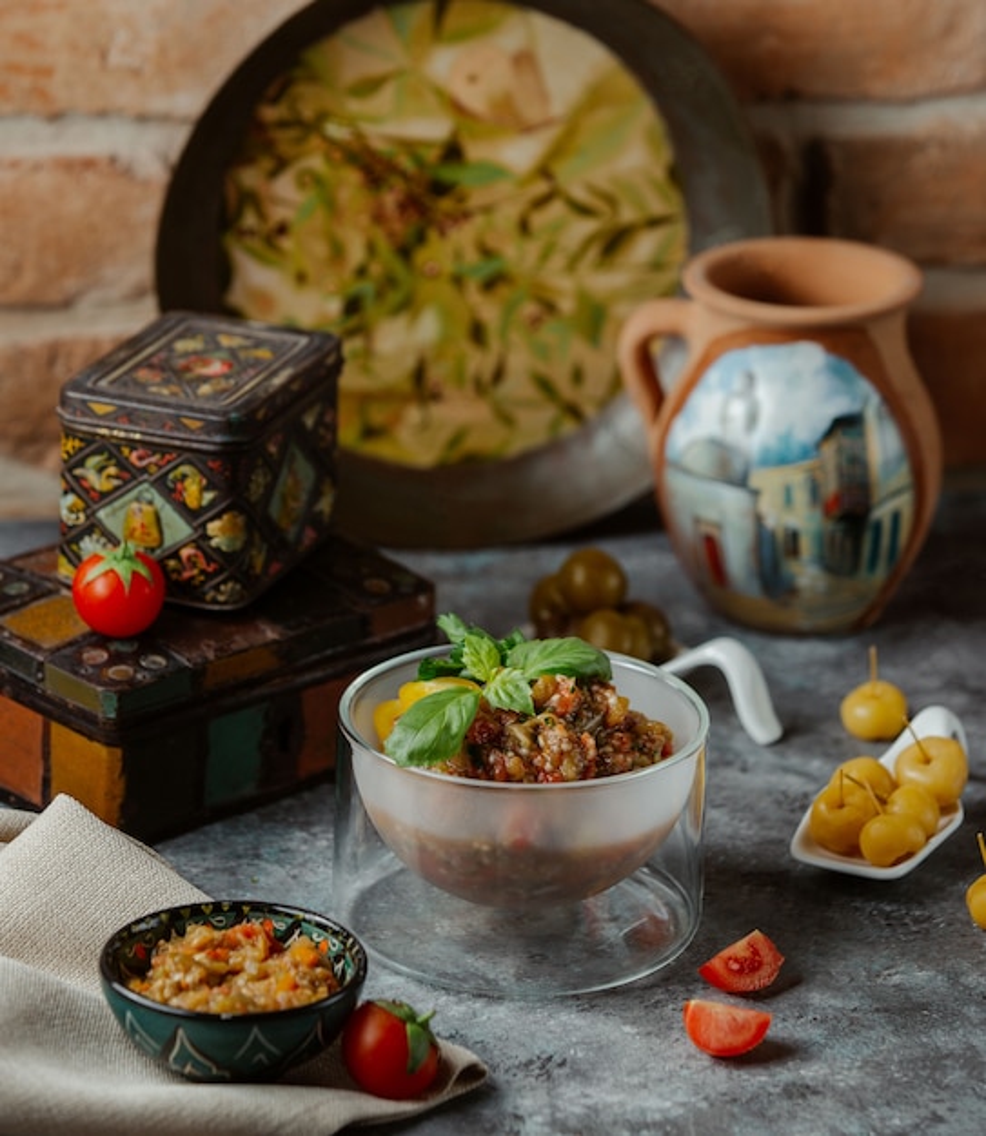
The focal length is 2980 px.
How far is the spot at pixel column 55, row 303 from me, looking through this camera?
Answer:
1.384 m
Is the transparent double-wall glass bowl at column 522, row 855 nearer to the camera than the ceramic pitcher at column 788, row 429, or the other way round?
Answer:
the transparent double-wall glass bowl
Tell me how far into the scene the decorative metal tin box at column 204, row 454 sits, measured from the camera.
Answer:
1.118 m
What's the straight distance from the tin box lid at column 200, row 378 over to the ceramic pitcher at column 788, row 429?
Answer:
0.260 m
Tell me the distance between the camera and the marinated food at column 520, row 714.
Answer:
1.028 m
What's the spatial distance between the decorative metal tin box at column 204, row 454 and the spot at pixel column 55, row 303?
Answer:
0.294 m
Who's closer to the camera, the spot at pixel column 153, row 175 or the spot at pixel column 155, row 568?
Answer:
the spot at pixel column 155, row 568
